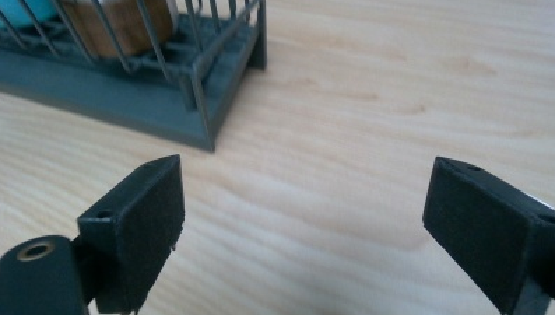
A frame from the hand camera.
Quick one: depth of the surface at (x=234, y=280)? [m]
0.141
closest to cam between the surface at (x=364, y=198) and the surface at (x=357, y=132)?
surface at (x=364, y=198)
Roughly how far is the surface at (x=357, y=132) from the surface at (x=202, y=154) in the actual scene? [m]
0.101
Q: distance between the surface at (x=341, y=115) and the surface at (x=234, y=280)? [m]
0.128
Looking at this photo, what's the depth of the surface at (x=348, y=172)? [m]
0.179
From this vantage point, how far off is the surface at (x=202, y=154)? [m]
0.191
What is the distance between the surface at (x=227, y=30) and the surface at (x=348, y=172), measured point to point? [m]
0.113
